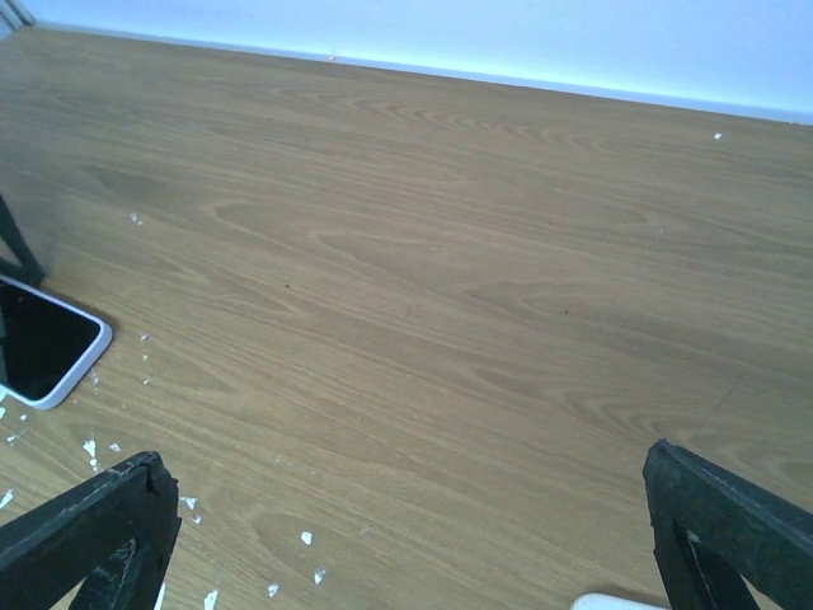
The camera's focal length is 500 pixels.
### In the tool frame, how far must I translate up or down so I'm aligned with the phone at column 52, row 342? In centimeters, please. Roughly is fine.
down 12

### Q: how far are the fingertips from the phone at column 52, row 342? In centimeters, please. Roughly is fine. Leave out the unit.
39

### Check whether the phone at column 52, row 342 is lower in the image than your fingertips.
no

